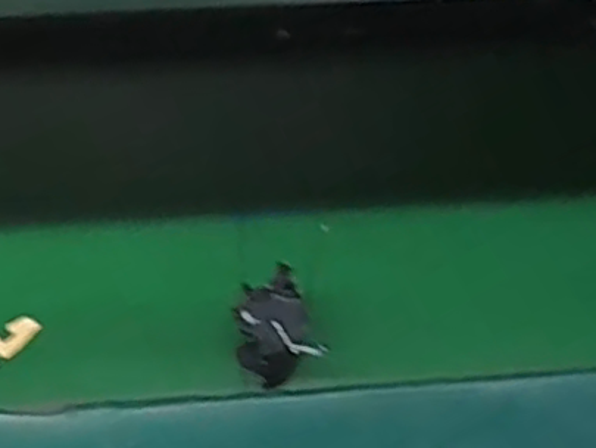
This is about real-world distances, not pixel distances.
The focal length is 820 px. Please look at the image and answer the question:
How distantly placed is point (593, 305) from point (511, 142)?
157 mm

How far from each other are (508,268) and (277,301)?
18.1 cm

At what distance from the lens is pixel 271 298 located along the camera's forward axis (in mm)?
462

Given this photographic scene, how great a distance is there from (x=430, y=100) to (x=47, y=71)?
0.36 m

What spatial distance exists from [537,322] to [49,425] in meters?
0.32

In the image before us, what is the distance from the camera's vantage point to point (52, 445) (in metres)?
0.47

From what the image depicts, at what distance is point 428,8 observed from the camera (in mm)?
640

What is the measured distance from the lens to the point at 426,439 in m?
0.47

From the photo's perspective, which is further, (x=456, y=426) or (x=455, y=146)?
(x=455, y=146)

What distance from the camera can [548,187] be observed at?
64.6 centimetres

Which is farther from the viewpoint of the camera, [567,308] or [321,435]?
[567,308]

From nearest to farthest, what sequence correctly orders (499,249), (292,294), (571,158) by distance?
(292,294) < (499,249) < (571,158)

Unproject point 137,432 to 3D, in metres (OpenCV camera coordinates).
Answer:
(-0.093, 0.120, 0.475)

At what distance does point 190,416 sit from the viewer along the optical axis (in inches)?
18.88

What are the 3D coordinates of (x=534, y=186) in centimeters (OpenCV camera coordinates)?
(19.0, -3.0, 65.2)

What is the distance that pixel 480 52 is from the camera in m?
0.63

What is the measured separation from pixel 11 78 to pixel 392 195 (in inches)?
14.43

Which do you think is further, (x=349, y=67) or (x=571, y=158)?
(x=349, y=67)

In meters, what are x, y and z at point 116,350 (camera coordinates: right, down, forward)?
(-0.122, 0.085, 0.554)

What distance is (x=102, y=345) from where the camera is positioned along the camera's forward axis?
21.69 inches

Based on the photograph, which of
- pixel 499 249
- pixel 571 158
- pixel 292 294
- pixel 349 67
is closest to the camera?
pixel 292 294

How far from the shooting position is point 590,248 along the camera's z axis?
1.816 ft
